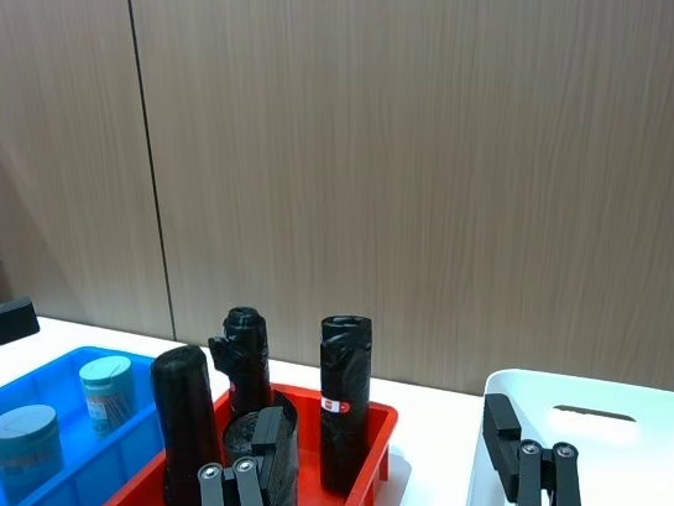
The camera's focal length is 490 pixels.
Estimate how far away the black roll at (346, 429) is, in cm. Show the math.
Physical size ≈ 16.6 cm
Edge pixels: (346, 316), (346, 494)
Size in pixels = 494 - 316 = 178 px
Distance = focal length * physical size / size in pixels = 490 * 16.6 / 178 = 45.7 cm
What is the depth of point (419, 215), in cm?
57.1
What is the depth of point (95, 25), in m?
0.627
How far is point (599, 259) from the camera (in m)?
0.523
